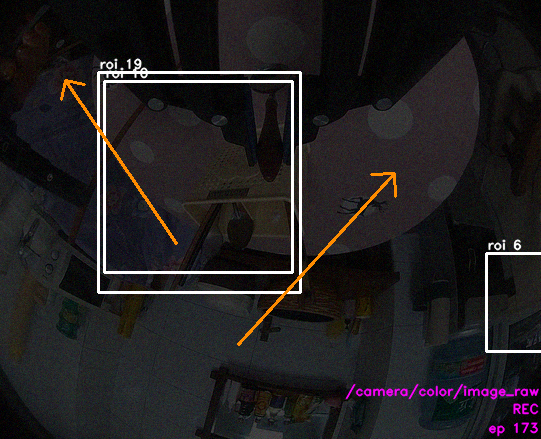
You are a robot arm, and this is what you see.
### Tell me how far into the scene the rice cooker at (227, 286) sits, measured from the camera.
0.720m

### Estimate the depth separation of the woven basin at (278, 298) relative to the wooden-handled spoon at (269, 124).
0.637m

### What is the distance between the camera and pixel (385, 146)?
0.275m

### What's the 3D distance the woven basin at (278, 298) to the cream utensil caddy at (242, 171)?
0.654m

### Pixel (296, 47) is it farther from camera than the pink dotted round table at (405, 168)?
No

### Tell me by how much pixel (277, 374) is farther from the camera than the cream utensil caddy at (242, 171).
0.636m

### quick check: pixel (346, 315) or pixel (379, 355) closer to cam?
Pixel (379, 355)

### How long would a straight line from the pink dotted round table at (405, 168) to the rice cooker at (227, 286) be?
0.673m

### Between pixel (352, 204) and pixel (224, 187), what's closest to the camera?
Pixel (224, 187)

